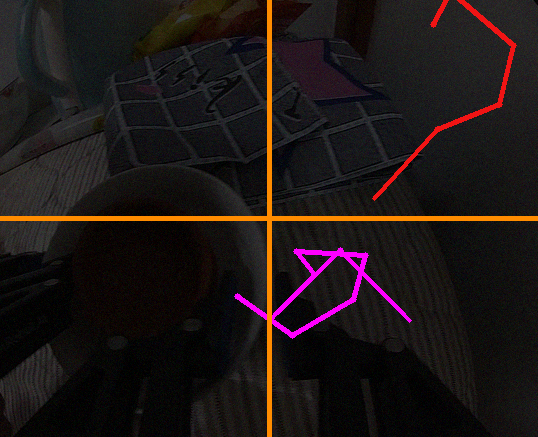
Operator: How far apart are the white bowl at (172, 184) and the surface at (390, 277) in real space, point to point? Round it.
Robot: 16 cm
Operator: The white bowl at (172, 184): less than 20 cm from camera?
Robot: yes
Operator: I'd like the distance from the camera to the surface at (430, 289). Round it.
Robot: 15 cm
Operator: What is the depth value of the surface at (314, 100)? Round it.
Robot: 19 cm
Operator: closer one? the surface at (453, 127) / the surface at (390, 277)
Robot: the surface at (390, 277)
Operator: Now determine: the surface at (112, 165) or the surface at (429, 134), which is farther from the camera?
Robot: the surface at (429, 134)
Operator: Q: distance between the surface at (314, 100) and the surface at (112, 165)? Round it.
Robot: 17 cm
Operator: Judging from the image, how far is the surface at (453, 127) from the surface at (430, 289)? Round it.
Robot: 22 cm
